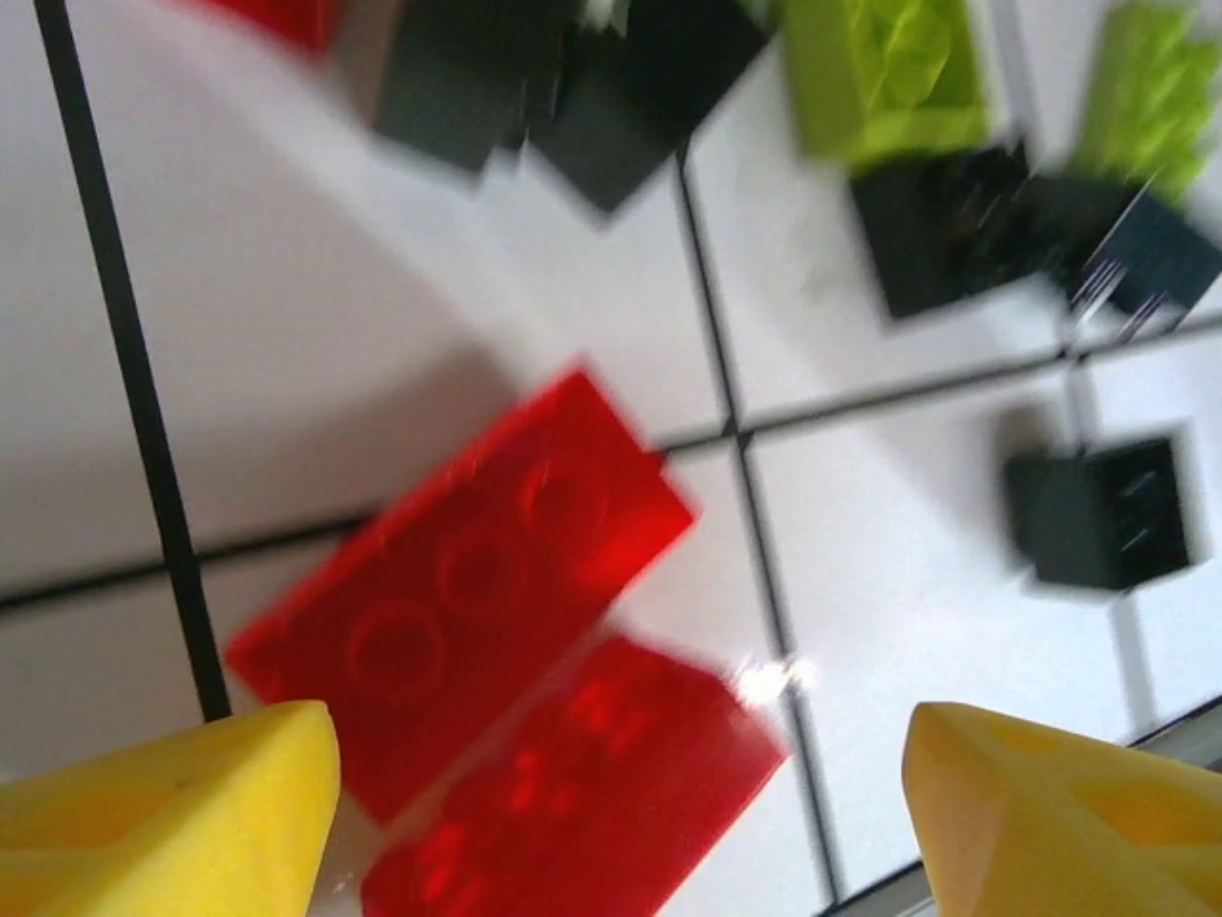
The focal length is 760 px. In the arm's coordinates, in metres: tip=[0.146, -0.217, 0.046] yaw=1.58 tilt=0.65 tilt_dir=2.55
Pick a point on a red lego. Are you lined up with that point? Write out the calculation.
Red lego: pixel (461, 597)
Where the gripper would land, going straight down: (526, 673)
Error right in the image ≈ -0.015 m
Error up in the image ≈ 0.016 m
Image right, in the arm's axes = (cos(yaw), sin(yaw)) = (cos(1.58), sin(1.58)) = (-0.009, 1.000)
Image up, in the arm's axes = (-sin(yaw), cos(yaw)) = (-1.000, -0.009)
Move = error right × image right + error up × image up = -0.015 × (-0.009, 1.000) + 0.016 × (-1.000, -0.009) = (-0.016, -0.015) m
Goal = tip + move = (0.146, -0.217) + (-0.016, -0.015) = (0.130, -0.232) m
Length of the move = √((-0.016)² + (-0.015)²) = 0.022 m
Lined up (within 0.02 m)? 0.022 ≥ 0.02, so no
